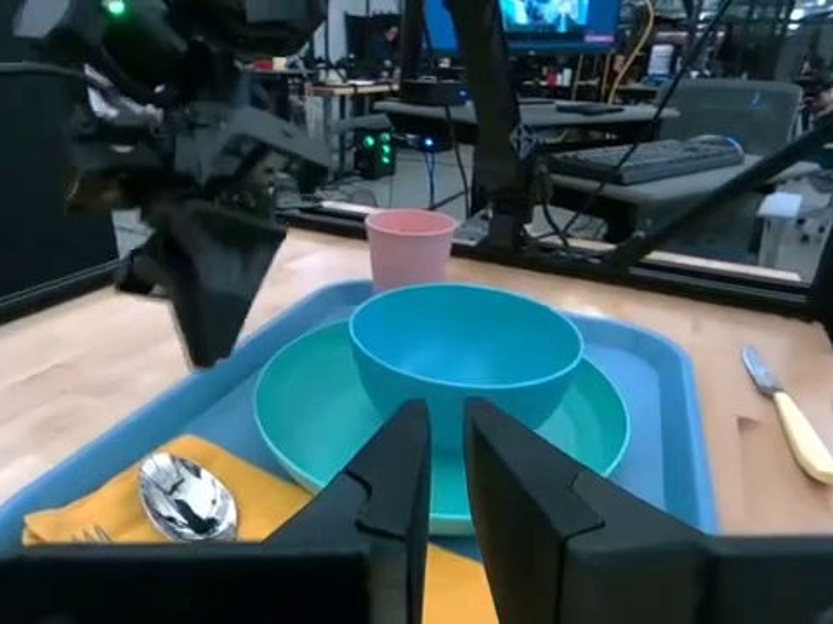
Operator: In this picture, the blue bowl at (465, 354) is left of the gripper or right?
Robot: Right for the blue bowl at (465, 354).
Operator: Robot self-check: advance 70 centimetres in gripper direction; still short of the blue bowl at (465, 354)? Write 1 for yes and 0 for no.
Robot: 0
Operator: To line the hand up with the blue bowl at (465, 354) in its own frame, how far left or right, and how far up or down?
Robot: Go 4.8 centimetres to the right and 11.7 centimetres down.
